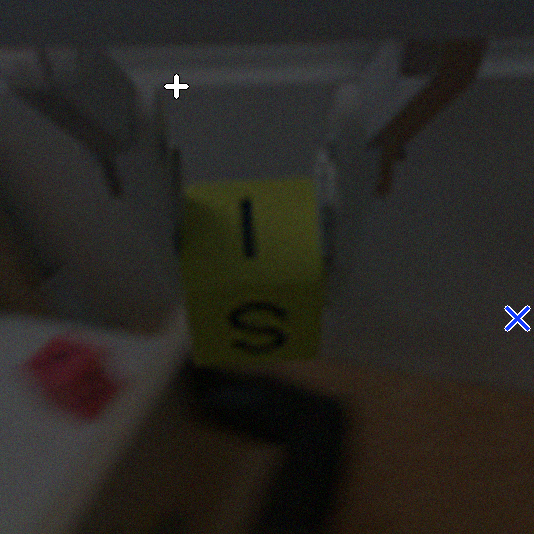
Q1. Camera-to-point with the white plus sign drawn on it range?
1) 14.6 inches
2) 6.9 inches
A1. 1

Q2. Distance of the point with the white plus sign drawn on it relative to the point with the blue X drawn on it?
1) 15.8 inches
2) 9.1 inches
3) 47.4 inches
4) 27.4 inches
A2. 2

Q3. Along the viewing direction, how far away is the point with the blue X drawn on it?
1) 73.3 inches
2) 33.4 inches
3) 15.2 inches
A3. 3

